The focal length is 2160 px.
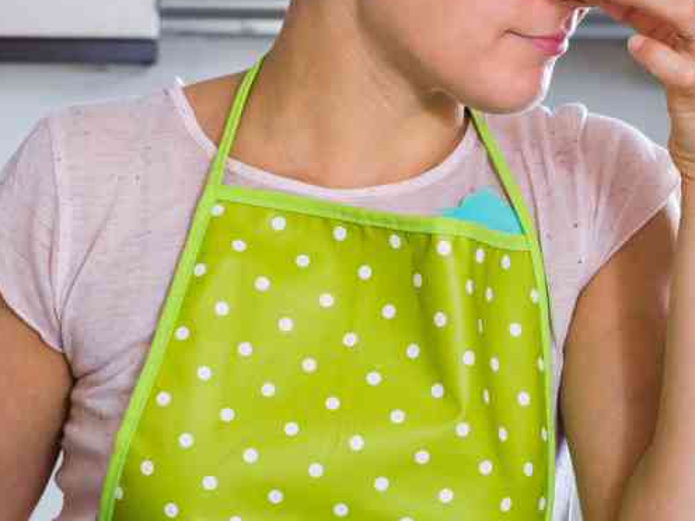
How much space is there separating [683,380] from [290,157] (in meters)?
0.32

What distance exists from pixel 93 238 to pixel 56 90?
1514 mm

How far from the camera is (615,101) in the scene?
302cm

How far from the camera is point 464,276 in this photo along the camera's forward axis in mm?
1448

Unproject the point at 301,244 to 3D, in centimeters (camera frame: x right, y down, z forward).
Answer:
(-3, -1, 145)

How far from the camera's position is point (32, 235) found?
1.43 metres

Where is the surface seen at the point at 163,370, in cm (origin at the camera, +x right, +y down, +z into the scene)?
(-12, 7, 141)

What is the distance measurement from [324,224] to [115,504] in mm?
235

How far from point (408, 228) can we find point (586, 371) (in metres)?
0.15

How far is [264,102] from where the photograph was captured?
1495mm

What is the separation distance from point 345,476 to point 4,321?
25 centimetres

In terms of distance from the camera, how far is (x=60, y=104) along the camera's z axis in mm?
2908

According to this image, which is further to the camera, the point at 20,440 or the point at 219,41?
the point at 219,41

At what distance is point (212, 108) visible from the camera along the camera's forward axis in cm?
151

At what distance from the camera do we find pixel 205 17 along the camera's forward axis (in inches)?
105

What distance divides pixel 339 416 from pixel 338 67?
9.3 inches

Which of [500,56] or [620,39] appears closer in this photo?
[500,56]

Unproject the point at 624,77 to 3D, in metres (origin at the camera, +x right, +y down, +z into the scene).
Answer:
(0.38, -0.25, 3.03)

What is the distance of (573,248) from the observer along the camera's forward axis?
1467 mm

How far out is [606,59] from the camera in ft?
9.87
